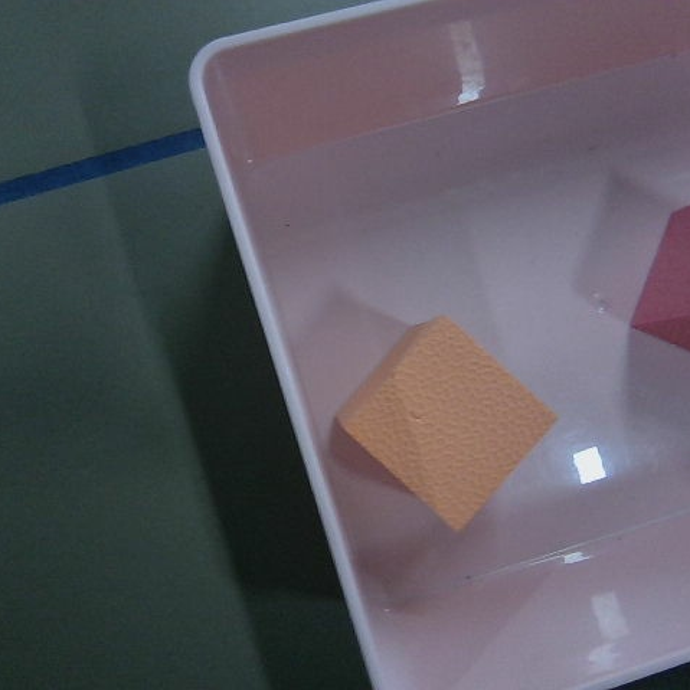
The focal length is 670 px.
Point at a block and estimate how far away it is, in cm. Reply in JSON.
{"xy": [442, 415], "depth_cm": 26.4}
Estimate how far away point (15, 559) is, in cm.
31.6
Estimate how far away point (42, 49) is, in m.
0.321
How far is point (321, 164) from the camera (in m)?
0.318
